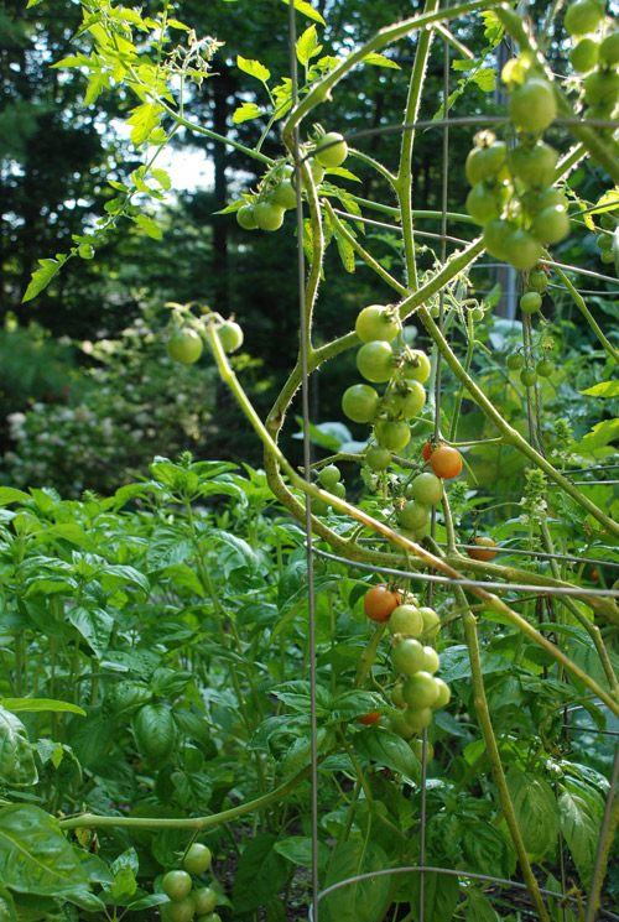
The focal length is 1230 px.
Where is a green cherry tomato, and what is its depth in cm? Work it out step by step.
Position in the image: (532, 105)
Edge pixels: (524, 130), (540, 78)
Size in pixels = sqrt((540 - 524)^2 + (130 - 78)^2) = 54 px
True size ≈ 2.8 cm
Depth = focal length * true size / size in pixels = 1230 * 2.8 / 54 = 63.8 cm
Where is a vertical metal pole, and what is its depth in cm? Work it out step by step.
Position in the image: (307, 473)
Edge pixels: (289, 9), (313, 918)
Size in pixels = sqrt((313 - 289)^2 + (918 - 9)^2) = 909 px
True size ≈ 58.2 cm
Depth = focal length * true size / size in pixels = 1230 * 58.2 / 909 = 78.8 cm
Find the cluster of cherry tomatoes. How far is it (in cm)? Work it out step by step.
Position in the image: (396, 381)
Edge pixels: (383, 305), (385, 469)
Size in pixels = sqrt((385 - 383)^2 + (469 - 305)^2) = 164 px
True size ≈ 10.0 cm
Depth = focal length * true size / size in pixels = 1230 * 10.0 / 164 = 75.0 cm
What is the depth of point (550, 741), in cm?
98.4
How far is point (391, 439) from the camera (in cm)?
76.6
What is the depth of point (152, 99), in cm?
104.2
